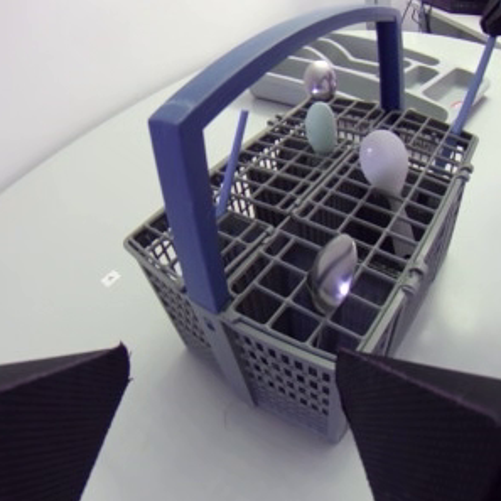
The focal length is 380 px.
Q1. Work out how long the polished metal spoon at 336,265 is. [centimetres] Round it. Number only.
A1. 3

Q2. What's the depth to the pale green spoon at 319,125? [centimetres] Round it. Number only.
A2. 23

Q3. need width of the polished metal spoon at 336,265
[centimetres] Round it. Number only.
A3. 2

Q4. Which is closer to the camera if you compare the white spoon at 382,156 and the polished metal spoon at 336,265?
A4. polished metal spoon

